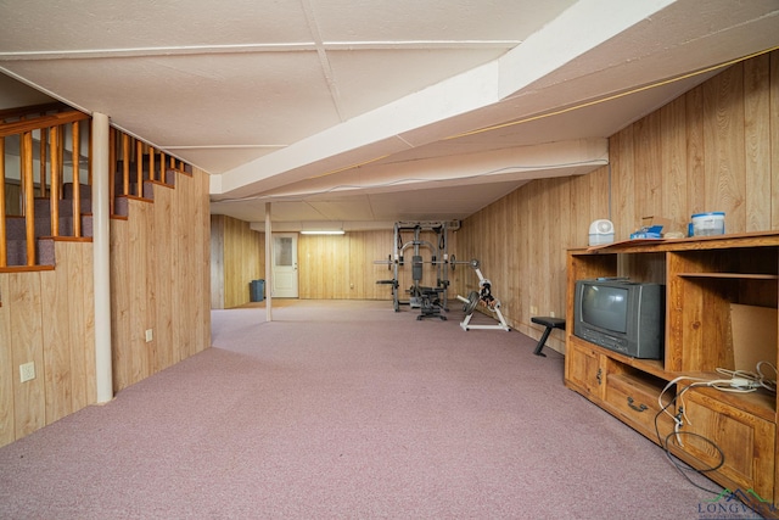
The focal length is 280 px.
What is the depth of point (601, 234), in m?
2.113
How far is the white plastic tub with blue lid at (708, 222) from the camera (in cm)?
145.3
